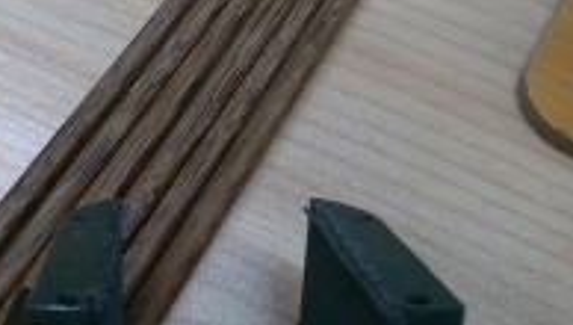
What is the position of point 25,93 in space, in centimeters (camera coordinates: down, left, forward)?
(-1.5, 5.5, 12.8)

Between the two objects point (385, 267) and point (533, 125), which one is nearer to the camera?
point (385, 267)

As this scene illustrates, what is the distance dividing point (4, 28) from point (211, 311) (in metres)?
0.077

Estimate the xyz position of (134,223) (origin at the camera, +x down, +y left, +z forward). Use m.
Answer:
(0.011, 0.028, 0.115)

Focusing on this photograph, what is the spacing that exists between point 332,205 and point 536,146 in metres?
0.064

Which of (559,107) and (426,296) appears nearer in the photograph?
(426,296)

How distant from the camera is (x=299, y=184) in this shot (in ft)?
0.422

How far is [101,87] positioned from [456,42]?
76mm

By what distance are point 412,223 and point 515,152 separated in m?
0.027

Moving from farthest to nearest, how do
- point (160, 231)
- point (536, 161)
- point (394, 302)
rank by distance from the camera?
1. point (536, 161)
2. point (160, 231)
3. point (394, 302)

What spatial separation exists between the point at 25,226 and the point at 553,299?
0.322ft

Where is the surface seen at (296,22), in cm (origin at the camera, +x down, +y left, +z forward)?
(-3.0, -0.1, 14.1)

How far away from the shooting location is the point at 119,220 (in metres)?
0.086

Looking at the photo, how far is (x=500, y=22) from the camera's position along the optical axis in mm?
153

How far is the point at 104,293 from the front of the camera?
2.72 inches

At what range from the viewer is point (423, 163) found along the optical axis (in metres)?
0.135

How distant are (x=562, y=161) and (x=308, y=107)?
0.051 m

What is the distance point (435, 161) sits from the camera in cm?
13.5

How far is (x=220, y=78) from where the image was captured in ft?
0.431

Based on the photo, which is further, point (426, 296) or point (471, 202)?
point (471, 202)

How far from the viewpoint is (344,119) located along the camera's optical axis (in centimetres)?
13.7

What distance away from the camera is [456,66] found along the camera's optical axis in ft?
0.479

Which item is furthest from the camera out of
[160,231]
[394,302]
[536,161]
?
[536,161]
